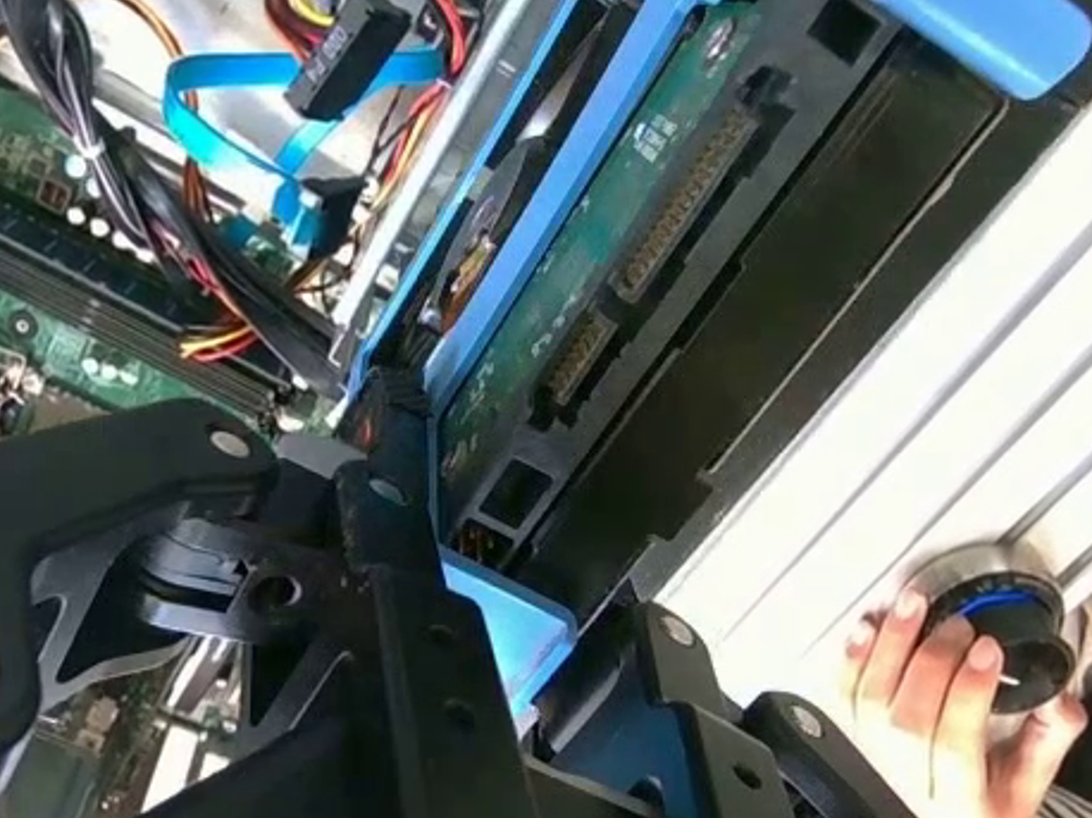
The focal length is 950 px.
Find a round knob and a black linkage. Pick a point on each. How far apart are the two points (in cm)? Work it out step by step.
Round knob: pixel (1021, 637), depth ≈ 40.8 cm
Black linkage: pixel (442, 747), depth ≈ 7.6 cm
Offset in the image plane ≈ 26.4 cm
Depth offset = 40.8 - 7.6 = 33.2 cm
Total distance = sqrt(offset in the image plane^2 + depth offset^2) = sqrt(26.4^2 + 33.2^2) = 42.4 cm
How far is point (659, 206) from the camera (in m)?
0.111
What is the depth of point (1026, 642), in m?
0.408
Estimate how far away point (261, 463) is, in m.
0.112
